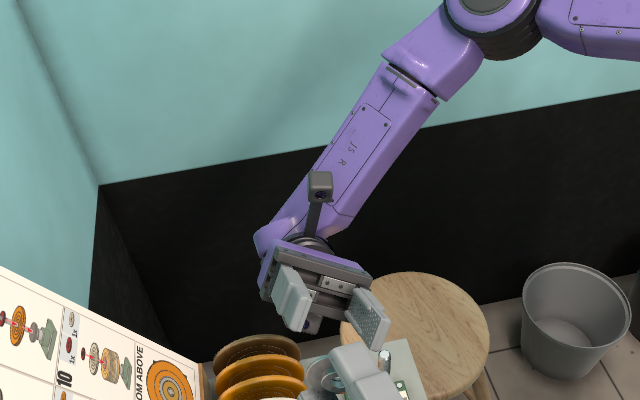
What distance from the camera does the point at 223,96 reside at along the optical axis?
109.7cm

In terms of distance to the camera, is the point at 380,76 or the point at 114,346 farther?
the point at 380,76

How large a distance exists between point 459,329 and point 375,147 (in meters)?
0.678

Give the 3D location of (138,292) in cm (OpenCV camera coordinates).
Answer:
(-40.1, 20.4, 135.2)

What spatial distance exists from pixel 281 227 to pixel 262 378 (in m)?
0.157

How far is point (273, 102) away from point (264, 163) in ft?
0.484

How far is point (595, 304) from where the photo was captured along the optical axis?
160.2 cm

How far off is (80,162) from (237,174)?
0.297m

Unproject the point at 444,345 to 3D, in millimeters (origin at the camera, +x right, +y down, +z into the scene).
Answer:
(239, 280, 1176)

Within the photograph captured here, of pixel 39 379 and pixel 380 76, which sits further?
pixel 380 76

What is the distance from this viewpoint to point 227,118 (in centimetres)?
113.2

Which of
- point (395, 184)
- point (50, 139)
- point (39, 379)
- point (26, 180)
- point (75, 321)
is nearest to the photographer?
point (39, 379)

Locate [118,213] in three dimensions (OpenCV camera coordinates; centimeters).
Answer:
(-40.9, 2.7, 124.2)

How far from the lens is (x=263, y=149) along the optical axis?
1.200 meters

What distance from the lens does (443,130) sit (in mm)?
1259

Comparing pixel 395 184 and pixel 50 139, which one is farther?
pixel 395 184

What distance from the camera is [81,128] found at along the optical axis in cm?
108.5

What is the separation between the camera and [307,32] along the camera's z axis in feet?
3.413

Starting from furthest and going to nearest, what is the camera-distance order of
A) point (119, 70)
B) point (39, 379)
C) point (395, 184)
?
point (395, 184) → point (119, 70) → point (39, 379)

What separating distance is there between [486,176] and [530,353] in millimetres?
519

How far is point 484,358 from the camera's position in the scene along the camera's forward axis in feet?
3.776

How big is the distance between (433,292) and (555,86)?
485mm

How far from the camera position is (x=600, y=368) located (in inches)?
63.09
